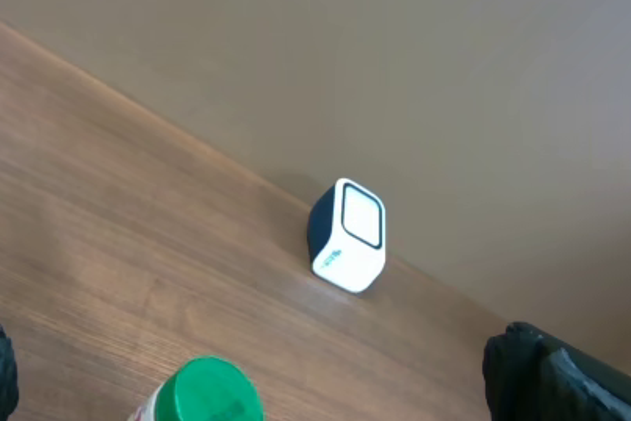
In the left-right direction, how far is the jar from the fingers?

Maybe 2.2 cm left.

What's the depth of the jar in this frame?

About 21.2 cm from the camera.

